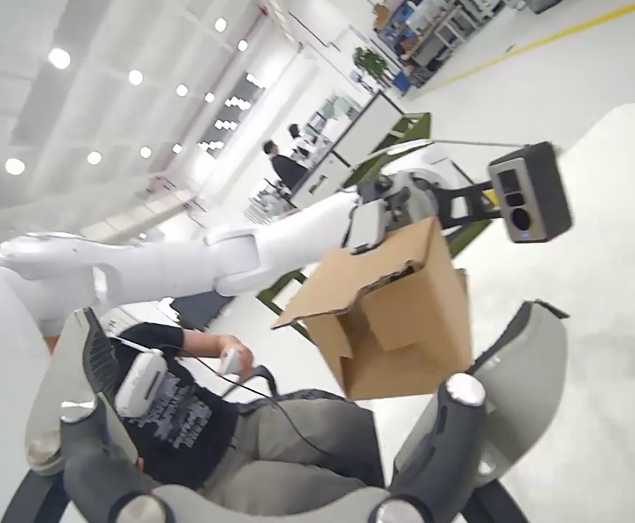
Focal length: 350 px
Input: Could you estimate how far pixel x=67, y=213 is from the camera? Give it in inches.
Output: Approximately 203 inches.
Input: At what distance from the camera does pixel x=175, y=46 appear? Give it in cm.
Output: Approximately 523 centimetres.
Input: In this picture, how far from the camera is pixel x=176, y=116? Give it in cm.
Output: Approximately 619 centimetres.
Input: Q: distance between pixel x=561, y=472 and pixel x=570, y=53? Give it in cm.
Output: Approximately 282 centimetres.
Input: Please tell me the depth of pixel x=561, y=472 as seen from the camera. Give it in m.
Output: Approximately 0.29 metres.
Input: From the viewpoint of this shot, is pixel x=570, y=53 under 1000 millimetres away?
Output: No.
